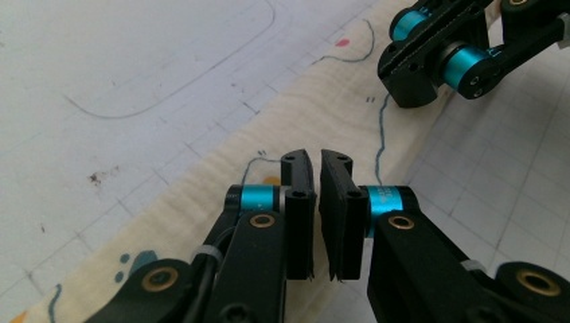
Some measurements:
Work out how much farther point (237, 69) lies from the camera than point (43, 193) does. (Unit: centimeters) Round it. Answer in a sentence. Depth difference is 5 cm.
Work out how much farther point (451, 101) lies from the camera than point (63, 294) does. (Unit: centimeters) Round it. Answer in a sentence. Depth difference is 10 cm.
